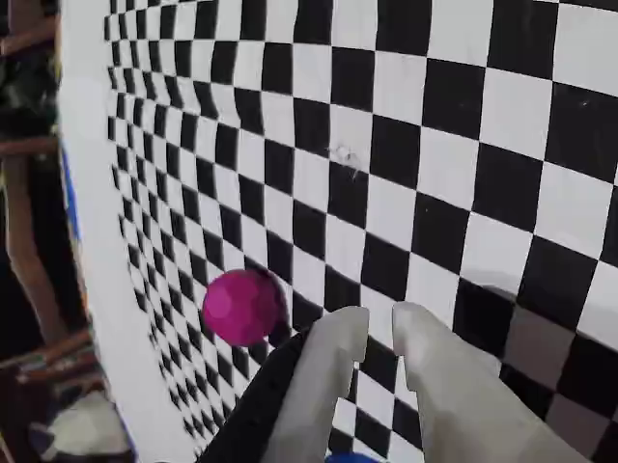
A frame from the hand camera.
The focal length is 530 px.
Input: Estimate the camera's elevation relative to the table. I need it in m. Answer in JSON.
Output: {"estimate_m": 0.118}
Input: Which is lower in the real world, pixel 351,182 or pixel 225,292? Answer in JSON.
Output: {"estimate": "pixel 351,182"}
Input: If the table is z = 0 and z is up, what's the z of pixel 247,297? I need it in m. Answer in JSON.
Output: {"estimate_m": 0.019}
